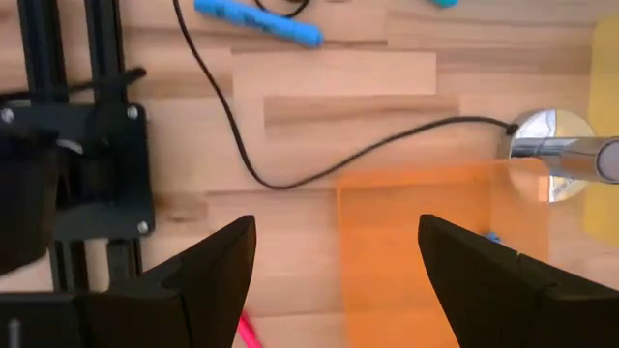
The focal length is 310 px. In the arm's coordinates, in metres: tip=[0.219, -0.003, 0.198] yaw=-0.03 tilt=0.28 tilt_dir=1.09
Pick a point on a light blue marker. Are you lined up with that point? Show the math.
Light blue marker: at (304, 30)
Spot straight below the gripper: (296, 175)
Error right in the image ≈ 0.007 m
Error up in the image ≈ 0.138 m
Image right, in the arm's axes = (cos(yaw), sin(yaw)) = (cos(-0.03), sin(-0.03)) = (1.000, -0.030)
Image up, in the arm's axes = (-sin(yaw), cos(yaw)) = (0.030, 1.000)
Move = error right * image right + error up * image up = 0.007 * (1.000, -0.030) + 0.138 * (0.030, 1.000) = (0.011, 0.138) m
Goal = tip + move = (0.219, -0.003) + (0.011, 0.138) = (0.230, 0.135) m
Length of the move = sqrt(0.011^2 + 0.138^2) = 0.138 m
Lined up (within 0.02 m)? 0.138 >= 0.02, so no
